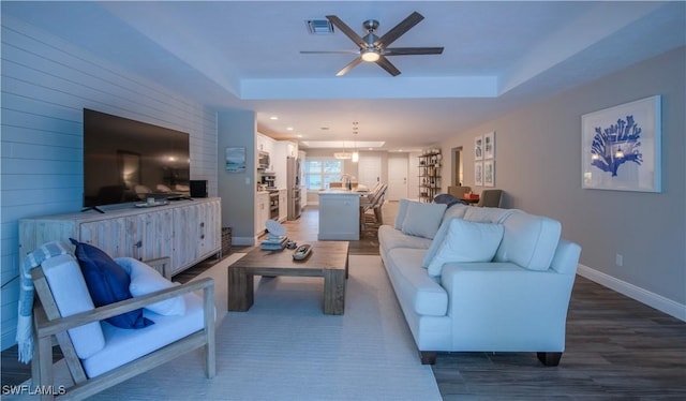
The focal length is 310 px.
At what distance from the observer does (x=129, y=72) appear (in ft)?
11.2

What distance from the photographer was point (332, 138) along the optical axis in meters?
9.51

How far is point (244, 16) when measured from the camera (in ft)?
9.05

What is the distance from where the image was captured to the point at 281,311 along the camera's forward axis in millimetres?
2820

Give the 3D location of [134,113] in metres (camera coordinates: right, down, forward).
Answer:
(-2.36, -0.99, 3.52)

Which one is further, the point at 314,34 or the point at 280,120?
the point at 280,120

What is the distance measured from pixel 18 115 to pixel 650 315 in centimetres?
543

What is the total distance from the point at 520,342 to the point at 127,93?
4301mm

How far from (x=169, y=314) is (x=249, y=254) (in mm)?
1402

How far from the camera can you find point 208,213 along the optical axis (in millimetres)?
4238

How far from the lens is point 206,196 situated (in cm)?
452

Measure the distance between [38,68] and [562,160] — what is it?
566cm

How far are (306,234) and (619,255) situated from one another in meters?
5.00

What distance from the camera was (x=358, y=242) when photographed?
227 inches

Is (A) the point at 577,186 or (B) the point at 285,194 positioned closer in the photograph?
(A) the point at 577,186

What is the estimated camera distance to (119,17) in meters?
2.34

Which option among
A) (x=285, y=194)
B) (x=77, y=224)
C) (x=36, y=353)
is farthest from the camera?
(x=285, y=194)

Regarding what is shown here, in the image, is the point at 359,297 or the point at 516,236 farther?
the point at 359,297

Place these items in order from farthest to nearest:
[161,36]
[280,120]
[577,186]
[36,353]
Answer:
1. [280,120]
2. [577,186]
3. [161,36]
4. [36,353]

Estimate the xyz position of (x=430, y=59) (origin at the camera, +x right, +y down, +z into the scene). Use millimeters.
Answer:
(1057, -1706, 3754)

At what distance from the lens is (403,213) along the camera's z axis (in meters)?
4.30

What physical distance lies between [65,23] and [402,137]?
7.74 m

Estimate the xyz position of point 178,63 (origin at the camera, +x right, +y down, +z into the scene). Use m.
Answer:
(-1.68, -1.40, 3.17)
